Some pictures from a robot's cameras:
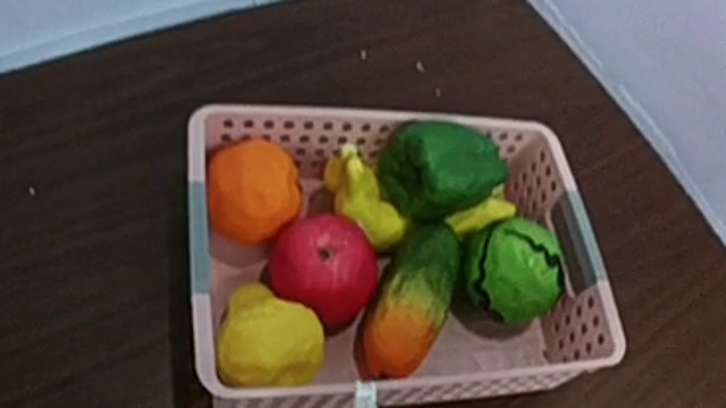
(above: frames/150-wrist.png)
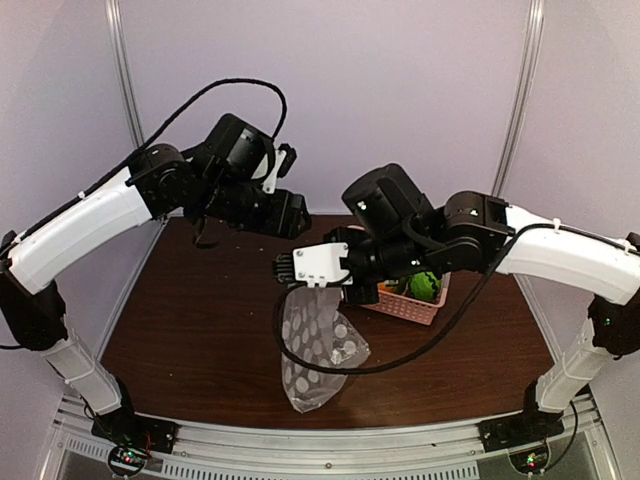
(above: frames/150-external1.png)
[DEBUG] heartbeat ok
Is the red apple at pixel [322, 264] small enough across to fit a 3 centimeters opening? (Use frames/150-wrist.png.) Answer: No
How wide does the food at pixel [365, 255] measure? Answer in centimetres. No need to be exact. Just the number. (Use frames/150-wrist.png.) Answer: 7
